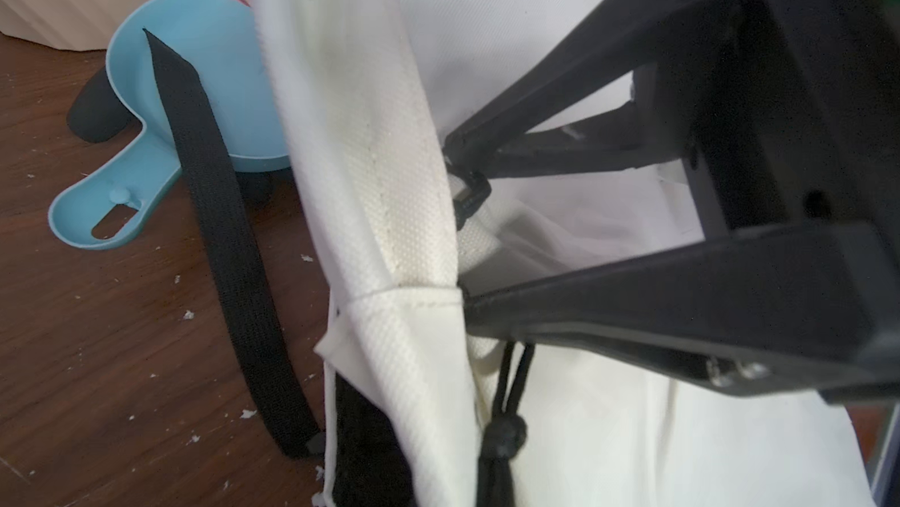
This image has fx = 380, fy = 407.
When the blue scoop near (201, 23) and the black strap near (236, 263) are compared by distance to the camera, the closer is the black strap.
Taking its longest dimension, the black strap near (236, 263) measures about 26.0 cm.
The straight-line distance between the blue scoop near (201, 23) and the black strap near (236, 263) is 17.0 cm.
